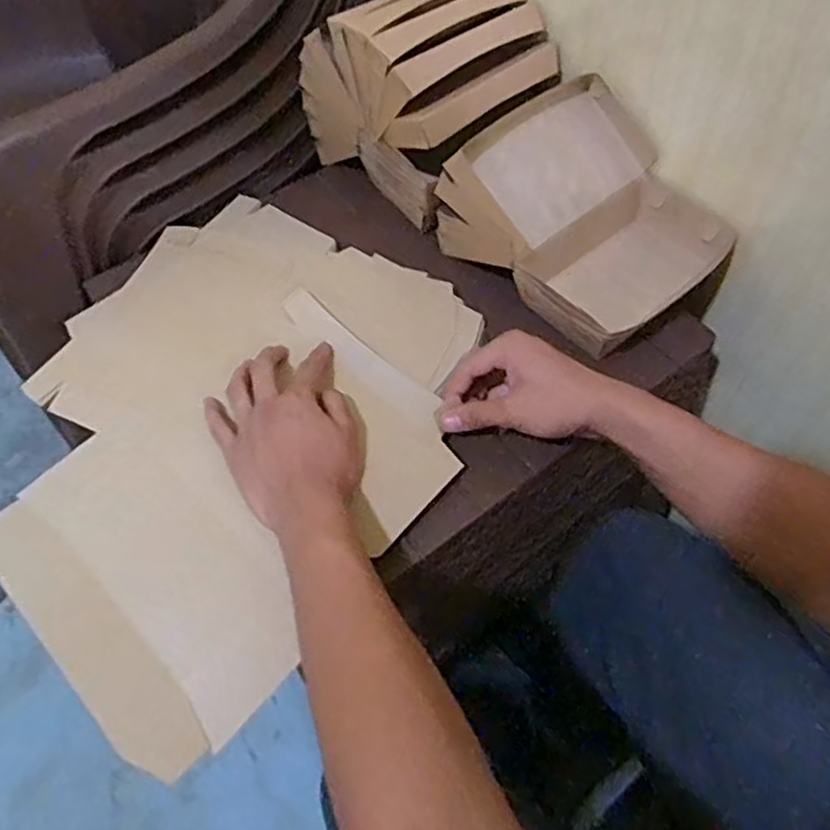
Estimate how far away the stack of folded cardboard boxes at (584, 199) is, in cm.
66.6
